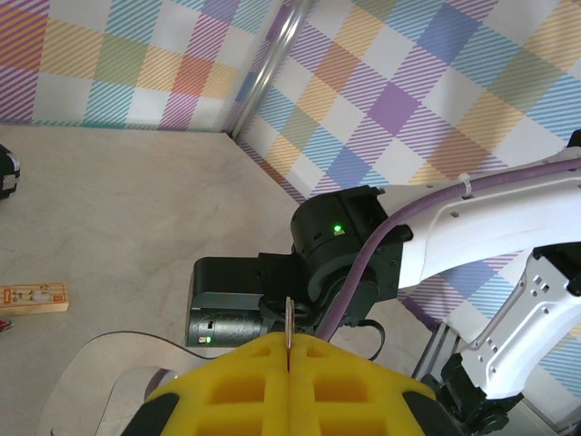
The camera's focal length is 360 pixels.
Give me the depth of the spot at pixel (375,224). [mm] around 245 mm
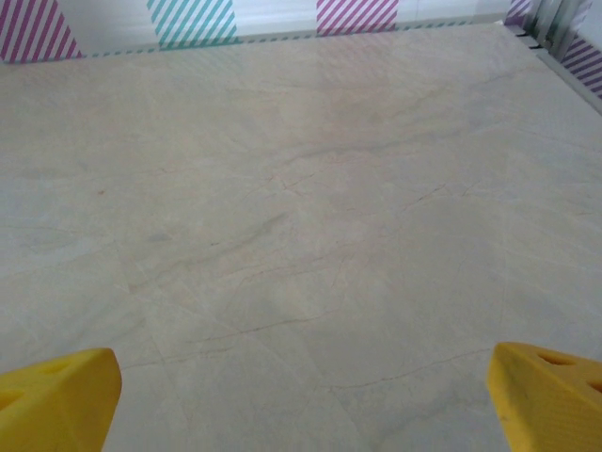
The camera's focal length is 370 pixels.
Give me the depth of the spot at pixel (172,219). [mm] around 225 mm
